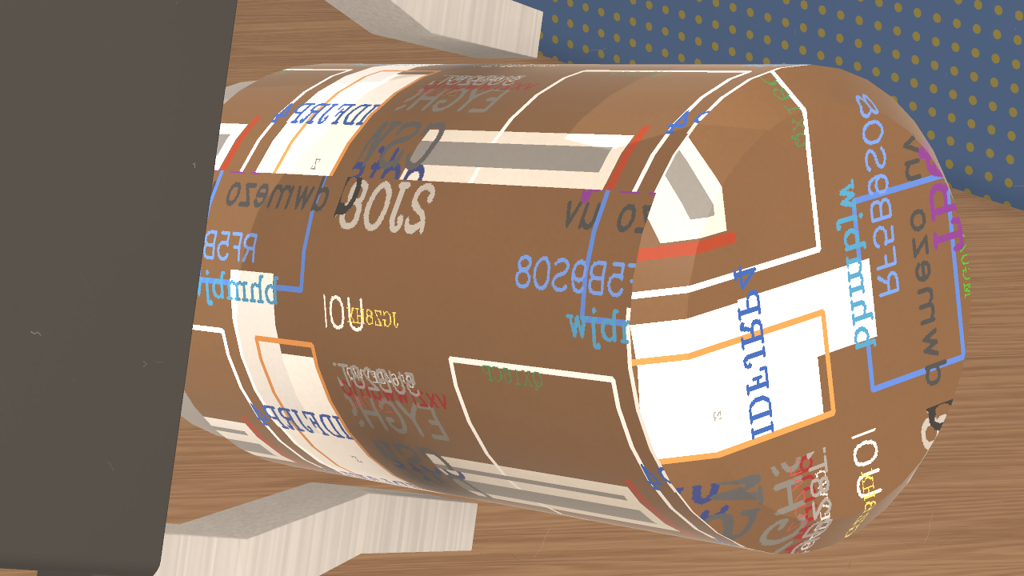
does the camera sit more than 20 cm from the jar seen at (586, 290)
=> yes
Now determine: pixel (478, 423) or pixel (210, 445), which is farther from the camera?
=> pixel (210, 445)
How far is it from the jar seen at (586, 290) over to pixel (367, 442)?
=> 7.5 cm
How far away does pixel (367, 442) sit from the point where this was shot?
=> 48.8 cm
